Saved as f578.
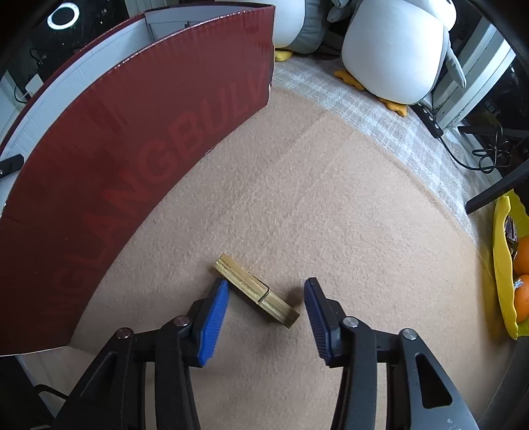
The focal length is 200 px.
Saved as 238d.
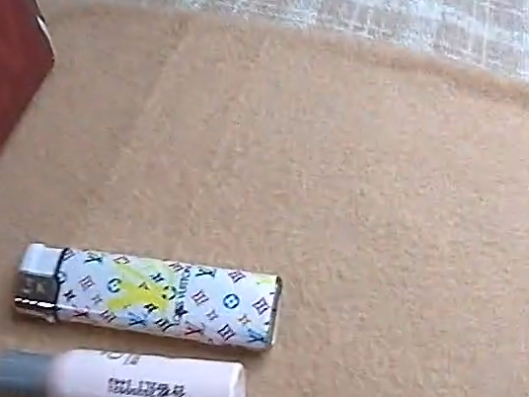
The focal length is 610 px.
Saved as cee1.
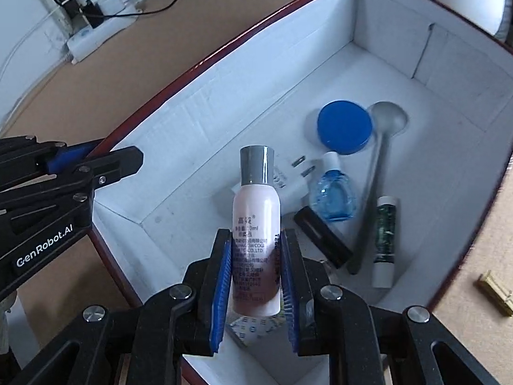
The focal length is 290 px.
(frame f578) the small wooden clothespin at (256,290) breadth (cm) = 1.2
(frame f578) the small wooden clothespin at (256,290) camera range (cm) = 11.4
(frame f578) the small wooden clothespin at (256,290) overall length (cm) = 5.9
